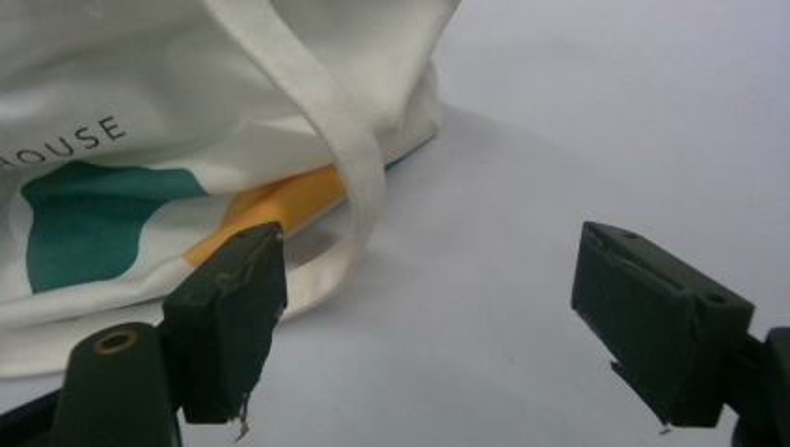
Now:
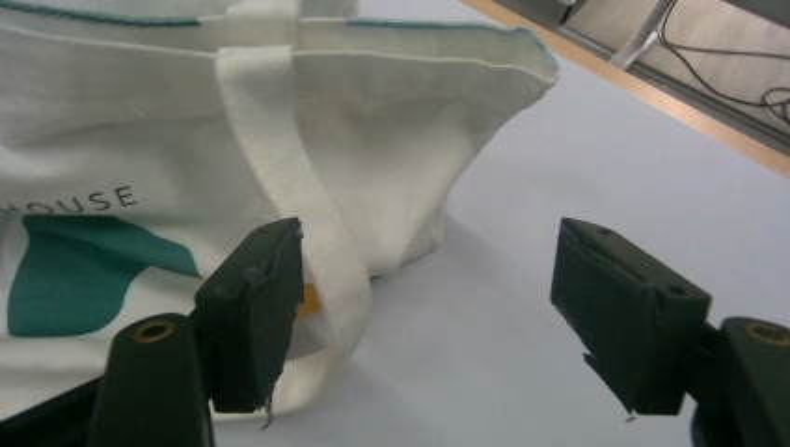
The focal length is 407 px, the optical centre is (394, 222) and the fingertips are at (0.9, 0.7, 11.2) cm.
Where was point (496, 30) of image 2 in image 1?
out of view
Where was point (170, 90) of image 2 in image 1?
out of view
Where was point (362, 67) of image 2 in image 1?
out of view
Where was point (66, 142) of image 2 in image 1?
[35, 79]
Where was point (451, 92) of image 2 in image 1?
out of view
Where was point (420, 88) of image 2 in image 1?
out of view
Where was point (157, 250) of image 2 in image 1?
[157, 180]
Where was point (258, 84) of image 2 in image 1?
out of view
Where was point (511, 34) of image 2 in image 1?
out of view
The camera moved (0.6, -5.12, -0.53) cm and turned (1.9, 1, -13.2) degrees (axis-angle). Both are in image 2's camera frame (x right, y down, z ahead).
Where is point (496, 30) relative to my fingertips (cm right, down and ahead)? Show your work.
In image 1: out of view, so can't triangulate
Depth ~ 15.4 cm
Right of the camera = (x - centre x) * depth / focal length = (496 - 394) * 15.4 / 407 = 3.9 cm
Down from the camera = (y - centre y) * depth / focal length = (30 - 222) * 15.4 / 407 = -7.3 cm
Offset = (right, down, depth) - fingertips = (3.9, -7.3, 15.4) - (0.9, 0.7, 11.2) = (3.0, -8.0, 4.2) cm
Would closing now pinch that exact spot? no
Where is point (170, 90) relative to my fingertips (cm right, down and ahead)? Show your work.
In image 1: out of view, so can't triangulate
Depth ~ 15.1 cm
Right of the camera = (x - centre x) * depth / focal length = (170 - 394) * 15.1 / 407 = -8.3 cm
Down from the camera = (y - centre y) * depth / focal length = (90 - 222) * 15.1 / 407 = -4.9 cm
Offset = (right, down, depth) - fingertips = (-8.3, -4.9, 15.1) - (0.9, 0.7, 11.2) = (-9.2, -5.6, 3.9) cm
Would closing now pinch that exact spot? no
